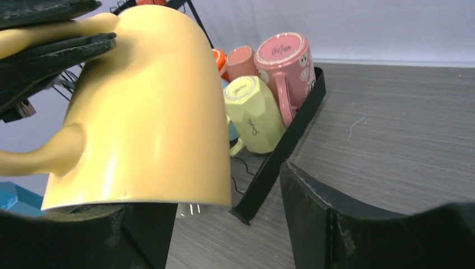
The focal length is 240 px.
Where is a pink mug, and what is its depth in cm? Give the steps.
Position in the image: (282, 57)
Endpoints: (272, 37), (305, 98)
Size in pixels = √((305 - 272)² + (98 - 37)²) = 69 px
Physical size ≈ 11.1 cm
Distance from the camera = focal length · physical size / size in pixels = 240 · 11.1 / 69 = 38.6 cm
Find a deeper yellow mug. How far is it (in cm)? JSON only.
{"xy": [122, 156], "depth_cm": 8.3}
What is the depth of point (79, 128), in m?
0.09
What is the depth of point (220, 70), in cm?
45.5
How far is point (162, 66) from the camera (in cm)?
10.2
